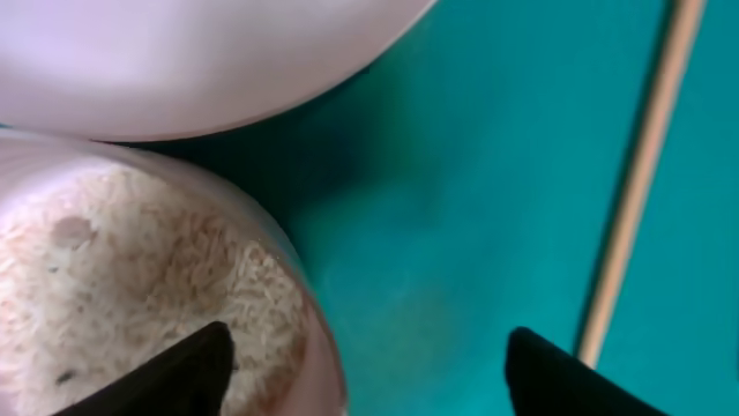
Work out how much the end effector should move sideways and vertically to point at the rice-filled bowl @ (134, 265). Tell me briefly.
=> 2.5 inches left and 0.6 inches up.
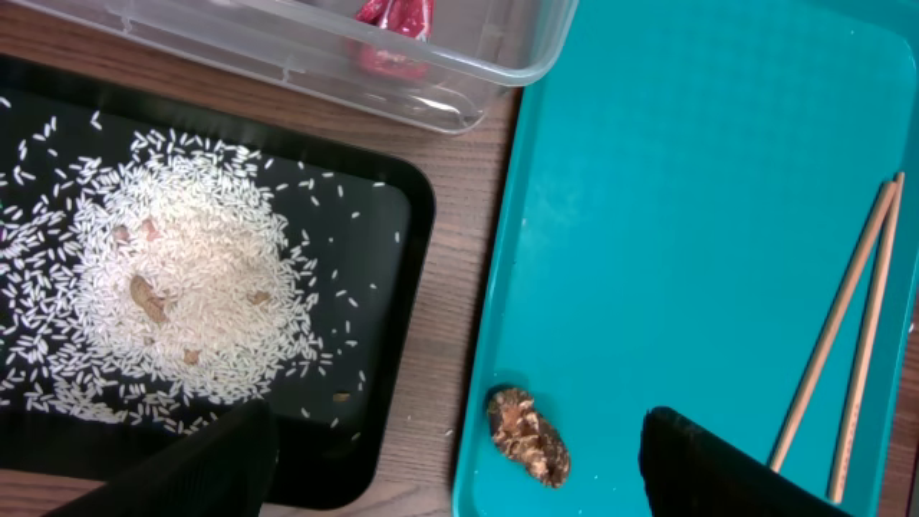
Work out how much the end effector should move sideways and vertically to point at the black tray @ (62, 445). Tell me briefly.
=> 8.3 inches left and 4.9 inches down.
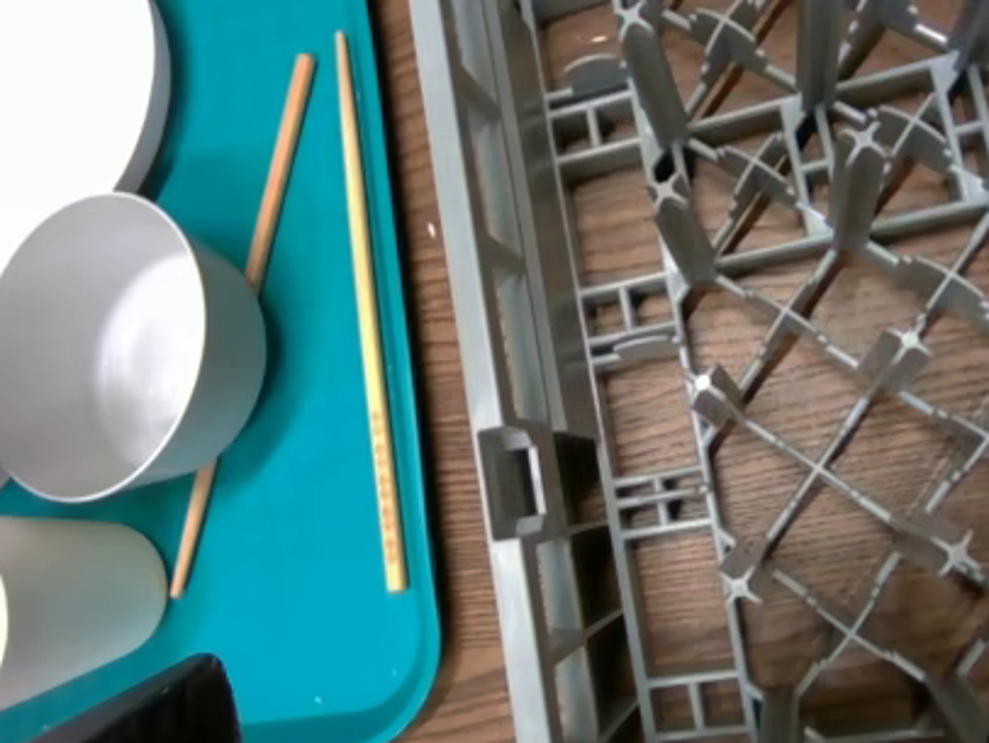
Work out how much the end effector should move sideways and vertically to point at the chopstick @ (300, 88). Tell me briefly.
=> 5.3 inches left and 2.2 inches up.
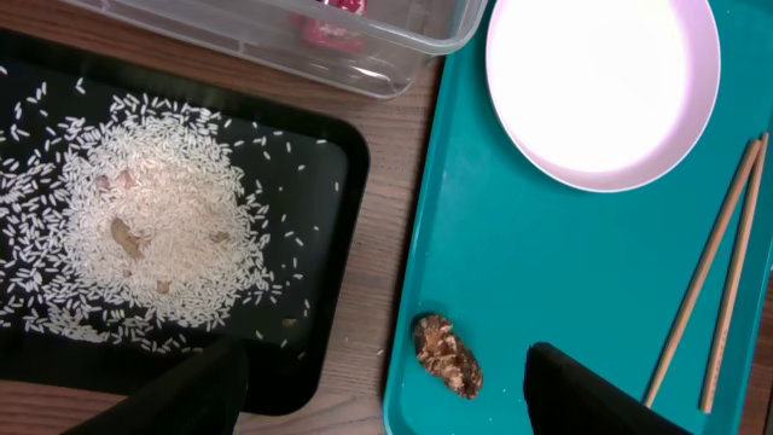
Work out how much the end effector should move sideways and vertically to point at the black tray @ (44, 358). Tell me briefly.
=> 8.5 inches left and 4.5 inches down.
